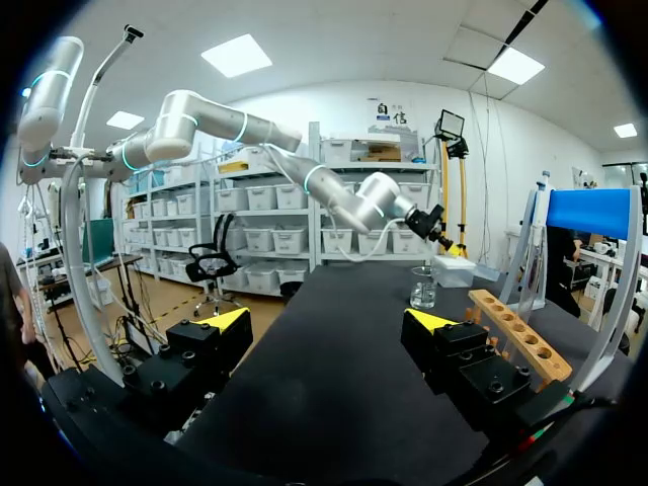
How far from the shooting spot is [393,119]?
2.178m

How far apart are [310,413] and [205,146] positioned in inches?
132.47

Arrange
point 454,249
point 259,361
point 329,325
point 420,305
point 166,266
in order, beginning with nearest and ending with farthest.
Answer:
point 259,361
point 329,325
point 420,305
point 454,249
point 166,266

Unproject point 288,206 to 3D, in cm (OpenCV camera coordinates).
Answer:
(-37.9, -29.1, 199.2)

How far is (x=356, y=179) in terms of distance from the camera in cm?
223.2

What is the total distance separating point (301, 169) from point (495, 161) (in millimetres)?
2766

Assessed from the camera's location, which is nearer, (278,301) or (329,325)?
(329,325)

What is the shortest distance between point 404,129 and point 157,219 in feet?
11.411

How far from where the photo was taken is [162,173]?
2381 mm

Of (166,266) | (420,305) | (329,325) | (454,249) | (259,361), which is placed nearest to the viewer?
(259,361)

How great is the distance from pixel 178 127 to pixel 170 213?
102.01 inches

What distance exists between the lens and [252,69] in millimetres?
1759

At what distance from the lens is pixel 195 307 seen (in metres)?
1.851

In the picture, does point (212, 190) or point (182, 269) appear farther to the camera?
point (182, 269)

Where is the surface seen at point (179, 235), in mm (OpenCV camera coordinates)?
(-1901, -17, 2267)

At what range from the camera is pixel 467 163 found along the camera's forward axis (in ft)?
6.842

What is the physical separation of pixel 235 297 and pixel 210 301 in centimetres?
31.8

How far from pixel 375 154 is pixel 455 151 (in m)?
0.851

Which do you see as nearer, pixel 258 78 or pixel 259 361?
pixel 259 361

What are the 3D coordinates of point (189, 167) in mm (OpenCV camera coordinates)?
(-1685, -843, 2115)

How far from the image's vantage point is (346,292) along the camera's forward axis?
55.0 cm

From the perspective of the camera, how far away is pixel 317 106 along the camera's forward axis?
2.294m

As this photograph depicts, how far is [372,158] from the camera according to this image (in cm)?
182.3
